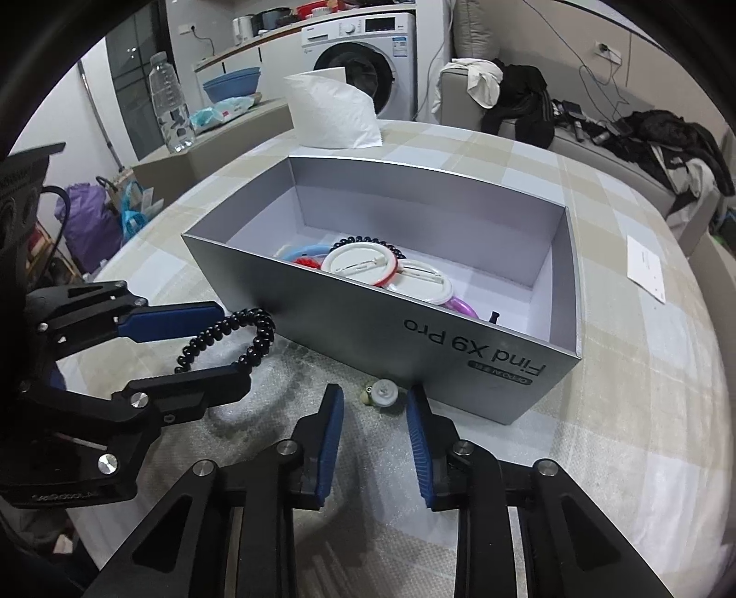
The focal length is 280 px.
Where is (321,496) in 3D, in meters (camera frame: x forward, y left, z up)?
(0.065, 0.015, -0.048)

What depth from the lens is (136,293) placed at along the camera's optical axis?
0.188 m

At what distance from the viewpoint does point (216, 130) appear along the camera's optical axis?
38.3 centimetres

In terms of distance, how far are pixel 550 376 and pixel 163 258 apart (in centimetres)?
30.6

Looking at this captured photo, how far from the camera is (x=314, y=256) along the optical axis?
16.9cm

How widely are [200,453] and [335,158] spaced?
0.182 metres

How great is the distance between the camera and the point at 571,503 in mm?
49

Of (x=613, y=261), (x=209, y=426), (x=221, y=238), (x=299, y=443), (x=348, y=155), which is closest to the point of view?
(x=299, y=443)

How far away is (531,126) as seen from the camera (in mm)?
753

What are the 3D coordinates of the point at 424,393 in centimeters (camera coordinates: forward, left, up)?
(11.2, -2.0, -3.0)

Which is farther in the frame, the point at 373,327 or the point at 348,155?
the point at 348,155

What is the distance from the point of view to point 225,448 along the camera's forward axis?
0.373 ft

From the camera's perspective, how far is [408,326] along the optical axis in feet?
0.299

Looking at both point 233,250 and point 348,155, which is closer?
point 233,250

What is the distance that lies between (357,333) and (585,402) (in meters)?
0.124

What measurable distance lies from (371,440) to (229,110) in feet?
2.149

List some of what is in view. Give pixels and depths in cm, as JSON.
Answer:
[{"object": "grey box", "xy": [460, 350], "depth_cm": 8.8}, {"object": "small pale trinket", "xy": [382, 393], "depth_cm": 11.9}]

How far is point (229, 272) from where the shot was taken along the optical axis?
4.84 inches
